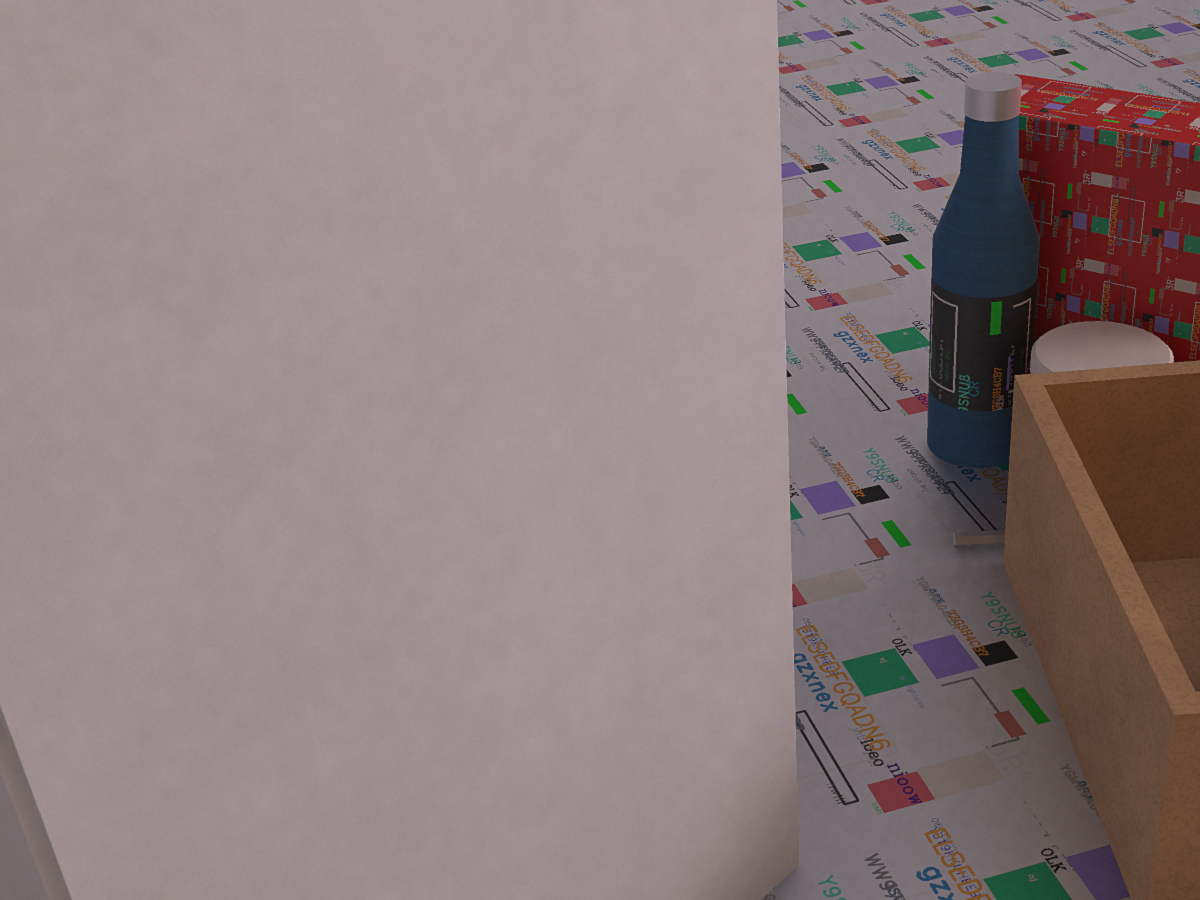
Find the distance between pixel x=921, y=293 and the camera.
117.4 centimetres

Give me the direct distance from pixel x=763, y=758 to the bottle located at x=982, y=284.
36.0 centimetres

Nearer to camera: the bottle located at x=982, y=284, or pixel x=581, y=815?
pixel x=581, y=815

